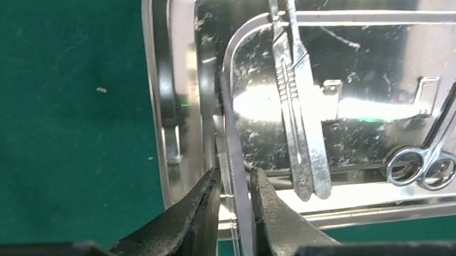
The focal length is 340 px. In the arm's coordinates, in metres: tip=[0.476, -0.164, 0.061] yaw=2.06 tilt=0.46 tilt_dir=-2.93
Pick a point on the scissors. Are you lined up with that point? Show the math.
Scissors: pixel (434, 161)
Going straight down, the gripper lands at: (229, 136)
Gap right in the image: about 0.133 m
Gap up in the image: about -0.028 m
Image right, in the arm's axes = (cos(yaw), sin(yaw)) = (cos(2.06), sin(2.06)) = (-0.470, 0.883)
Image up, in the arm's axes = (-sin(yaw), cos(yaw)) = (-0.883, -0.470)
Move = gap right * image right + gap up * image up = 0.133 * (-0.470, 0.883) + (-0.028) * (-0.883, -0.470) = (-0.038, 0.131) m
Target = tip + move = (0.476, -0.164) + (-0.038, 0.131) = (0.438, -0.033) m
Length of the move = sqrt((-0.038)^2 + 0.131^2) = 0.136 m
Lined up (within 0.02 m)? 0.136 >= 0.02, so no
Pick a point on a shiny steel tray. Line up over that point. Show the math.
Shiny steel tray: pixel (395, 9)
Going straight down, the gripper lands at: (229, 136)
Gap right in the image: about 0.087 m
Gap up in the image: about 0.066 m
Image right, in the arm's axes = (cos(yaw), sin(yaw)) = (cos(2.06), sin(2.06)) = (-0.470, 0.883)
Image up, in the arm's axes = (-sin(yaw), cos(yaw)) = (-0.883, -0.470)
Move = gap right * image right + gap up * image up = 0.087 * (-0.470, 0.883) + 0.066 * (-0.883, -0.470) = (-0.099, 0.046) m
Target = tip + move = (0.476, -0.164) + (-0.099, 0.046) = (0.377, -0.118) m
Length of the move = sqrt((-0.099)^2 + 0.046^2) = 0.109 m
Lined up before moving (within 0.02 m)? 0.109 >= 0.02, so no
